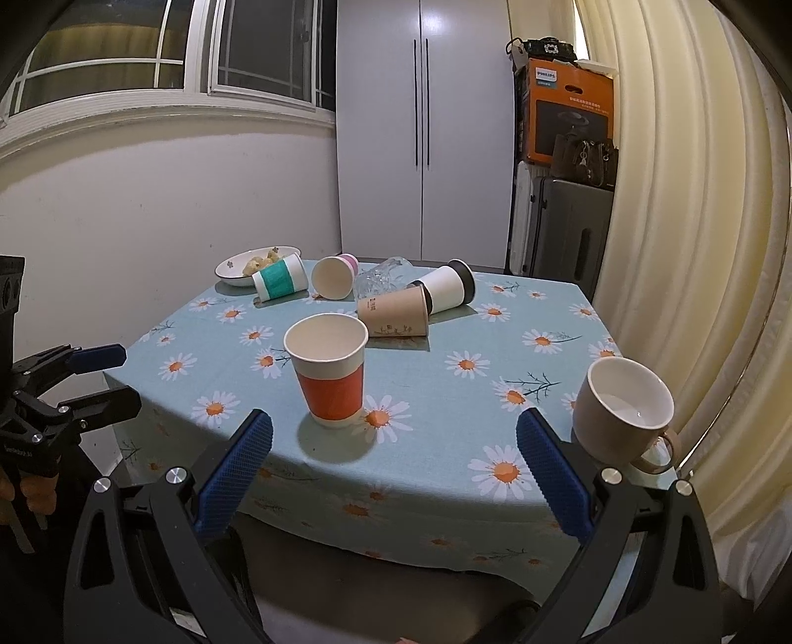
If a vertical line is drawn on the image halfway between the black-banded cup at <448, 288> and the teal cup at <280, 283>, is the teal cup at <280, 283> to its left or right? left
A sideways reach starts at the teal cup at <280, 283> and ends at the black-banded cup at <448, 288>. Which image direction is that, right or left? right
